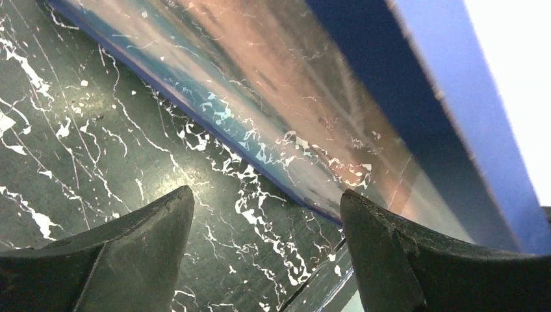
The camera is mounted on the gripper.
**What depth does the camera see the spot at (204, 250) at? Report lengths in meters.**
About 0.395 meters from the camera.

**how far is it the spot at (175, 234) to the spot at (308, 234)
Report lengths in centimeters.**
Roughly 40.6 centimeters.

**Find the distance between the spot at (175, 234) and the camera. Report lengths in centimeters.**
Roughly 12.2 centimeters.

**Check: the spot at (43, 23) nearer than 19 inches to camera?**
yep

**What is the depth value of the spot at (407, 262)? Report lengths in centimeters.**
Looks like 7.8 centimeters.

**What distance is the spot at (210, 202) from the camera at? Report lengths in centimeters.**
The camera is 39.2 centimeters from the spot at (210, 202).

